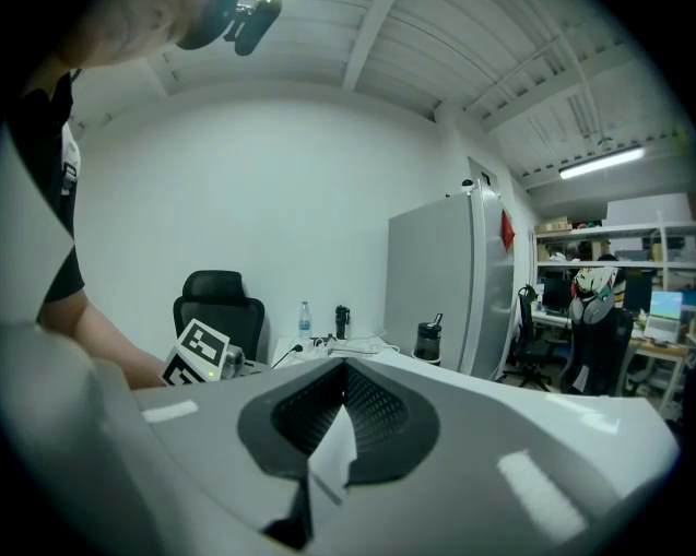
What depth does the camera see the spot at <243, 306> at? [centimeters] 79 cm
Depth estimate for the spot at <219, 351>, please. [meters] 0.17 m
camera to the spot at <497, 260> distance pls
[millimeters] 515 mm
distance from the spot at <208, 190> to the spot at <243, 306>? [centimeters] 75 cm
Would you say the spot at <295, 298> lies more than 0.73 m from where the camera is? Yes
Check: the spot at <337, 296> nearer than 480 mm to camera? No
